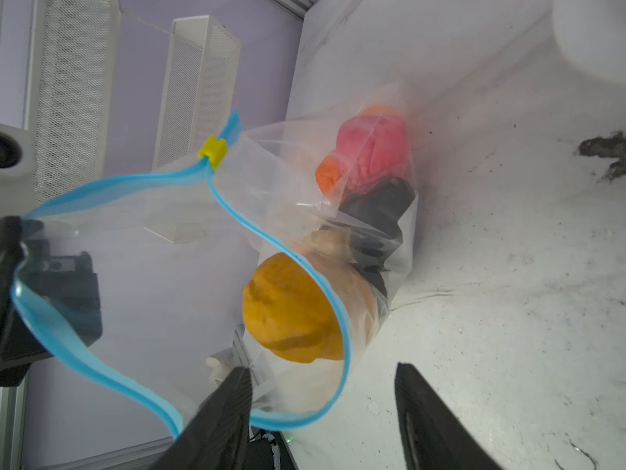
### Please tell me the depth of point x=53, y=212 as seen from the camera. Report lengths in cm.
12.3 cm

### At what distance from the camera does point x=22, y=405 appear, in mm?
507 mm

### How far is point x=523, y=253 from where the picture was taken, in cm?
18.2 cm

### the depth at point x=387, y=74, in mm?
315 mm

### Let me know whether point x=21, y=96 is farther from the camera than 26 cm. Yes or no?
yes

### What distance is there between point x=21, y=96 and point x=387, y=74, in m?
0.546 m

